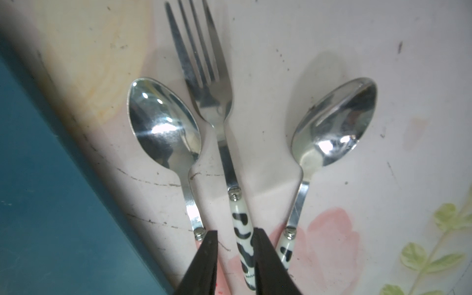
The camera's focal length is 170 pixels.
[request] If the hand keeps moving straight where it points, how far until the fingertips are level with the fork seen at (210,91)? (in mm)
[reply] 30 millimeters
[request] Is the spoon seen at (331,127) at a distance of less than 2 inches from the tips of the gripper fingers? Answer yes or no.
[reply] no
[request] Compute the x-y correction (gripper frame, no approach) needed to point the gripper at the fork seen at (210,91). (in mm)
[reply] left 14 millimeters, then up 72 millimeters
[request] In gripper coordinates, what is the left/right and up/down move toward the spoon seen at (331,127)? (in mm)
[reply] right 48 millimeters, then up 59 millimeters
